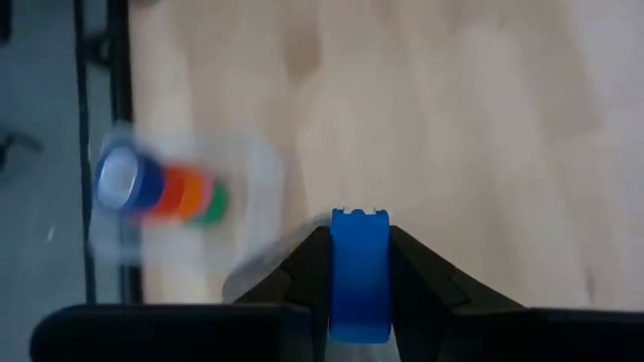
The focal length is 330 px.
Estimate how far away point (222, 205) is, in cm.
38.7
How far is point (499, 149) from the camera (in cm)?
30.3
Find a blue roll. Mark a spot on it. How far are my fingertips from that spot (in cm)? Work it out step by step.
Where the fingertips would meet: pixel (355, 241), depth ≈ 11.0 cm
Blue roll: pixel (131, 179), depth ≈ 27.7 cm
Ahead = object depth − fingertip depth = 27.7 − 11.0 = 16.7 cm
Right of the fingertips ≈ -17.6 cm
Down from the fingertips ≈ -2.3 cm
Total distance = √(ahead² + right² + down²) = √(16.7² + (-17.6)² + (-2.3)²) = 24.4 cm
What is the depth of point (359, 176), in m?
0.343
